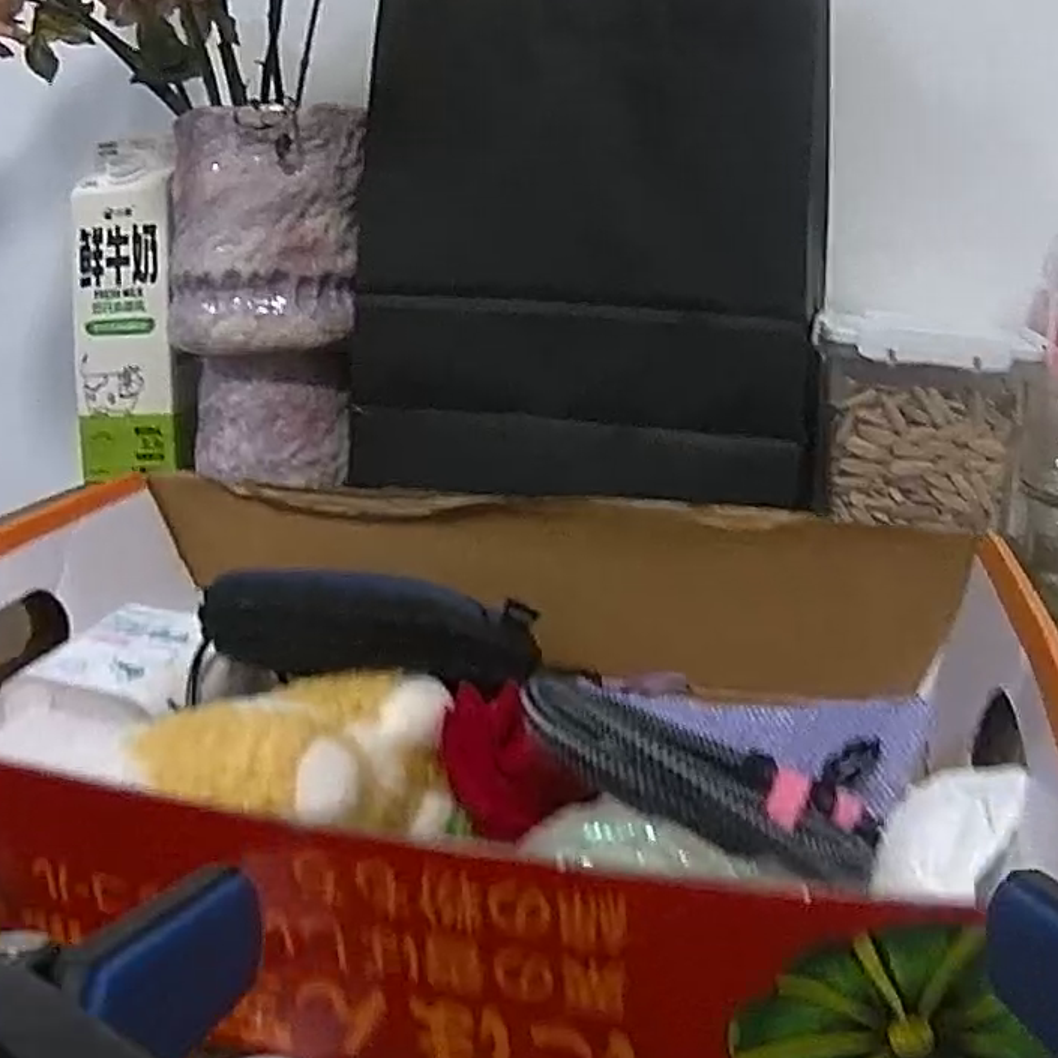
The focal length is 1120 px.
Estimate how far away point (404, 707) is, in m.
0.282
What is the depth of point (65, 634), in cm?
35.9
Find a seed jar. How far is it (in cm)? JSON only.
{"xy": [920, 437], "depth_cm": 55.9}
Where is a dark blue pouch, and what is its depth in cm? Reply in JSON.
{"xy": [357, 617], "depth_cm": 29.1}
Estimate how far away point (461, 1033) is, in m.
0.197
